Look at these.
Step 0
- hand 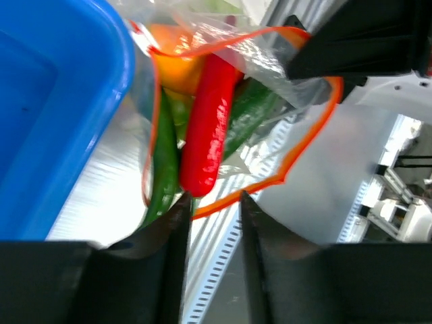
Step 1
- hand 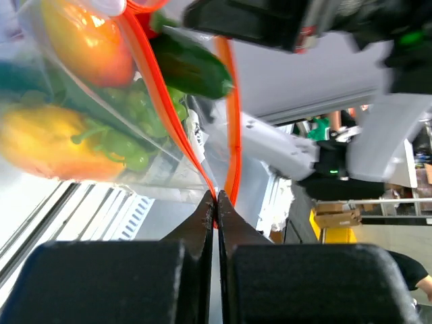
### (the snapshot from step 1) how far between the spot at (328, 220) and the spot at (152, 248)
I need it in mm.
4336

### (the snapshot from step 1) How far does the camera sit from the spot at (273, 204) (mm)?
910

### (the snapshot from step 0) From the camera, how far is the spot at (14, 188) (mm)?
250

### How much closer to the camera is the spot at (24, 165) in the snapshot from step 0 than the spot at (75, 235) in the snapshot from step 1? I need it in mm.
113

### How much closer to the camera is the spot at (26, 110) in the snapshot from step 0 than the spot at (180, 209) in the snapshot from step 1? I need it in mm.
289

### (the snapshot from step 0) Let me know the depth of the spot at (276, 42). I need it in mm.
186

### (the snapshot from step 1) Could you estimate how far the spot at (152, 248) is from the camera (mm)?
33

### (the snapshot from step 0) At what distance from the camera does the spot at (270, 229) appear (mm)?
90

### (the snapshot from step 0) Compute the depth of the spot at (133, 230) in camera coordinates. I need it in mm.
351

